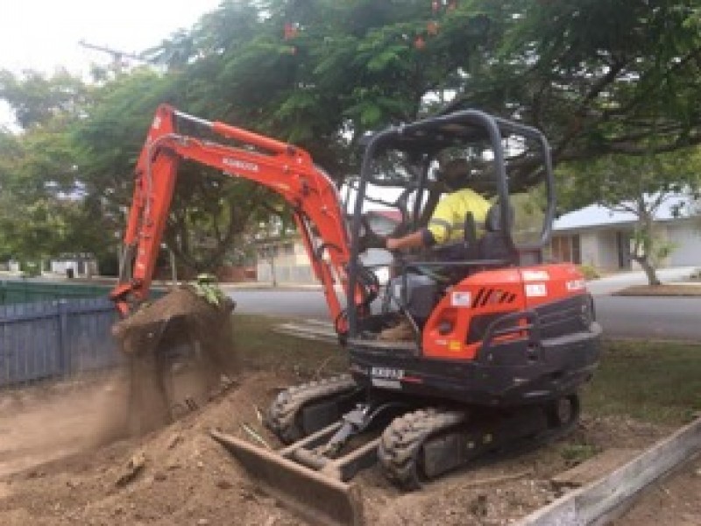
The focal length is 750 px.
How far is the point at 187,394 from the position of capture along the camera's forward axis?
818 cm

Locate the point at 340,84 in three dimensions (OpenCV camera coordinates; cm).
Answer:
(-11, -201, 842)

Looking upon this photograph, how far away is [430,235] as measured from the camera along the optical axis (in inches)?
214

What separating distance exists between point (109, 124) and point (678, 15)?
7.67 m

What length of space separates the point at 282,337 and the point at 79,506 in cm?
809

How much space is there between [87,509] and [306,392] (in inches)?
74.6

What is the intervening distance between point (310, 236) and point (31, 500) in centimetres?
342

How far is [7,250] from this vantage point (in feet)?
63.5

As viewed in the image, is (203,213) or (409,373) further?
(203,213)

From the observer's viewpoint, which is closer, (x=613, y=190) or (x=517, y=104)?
(x=517, y=104)

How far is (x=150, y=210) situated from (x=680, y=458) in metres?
5.57

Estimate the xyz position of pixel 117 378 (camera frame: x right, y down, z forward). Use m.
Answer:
(-2.94, 1.46, 9.47)

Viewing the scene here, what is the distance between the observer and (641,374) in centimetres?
881

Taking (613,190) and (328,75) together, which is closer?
(328,75)

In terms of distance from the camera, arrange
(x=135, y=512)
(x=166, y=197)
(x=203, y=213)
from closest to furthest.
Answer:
(x=135, y=512), (x=166, y=197), (x=203, y=213)

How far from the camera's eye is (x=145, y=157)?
7.96 metres

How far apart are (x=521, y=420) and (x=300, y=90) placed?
474 cm

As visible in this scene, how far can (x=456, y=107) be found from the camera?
923cm

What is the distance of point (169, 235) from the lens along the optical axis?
16.2 m

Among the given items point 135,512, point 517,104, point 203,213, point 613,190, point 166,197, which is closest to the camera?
point 135,512

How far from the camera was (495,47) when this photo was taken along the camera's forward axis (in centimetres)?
834

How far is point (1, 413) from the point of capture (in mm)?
9419

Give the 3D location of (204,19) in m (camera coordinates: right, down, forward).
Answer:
(-1.84, -3.07, 9.44)
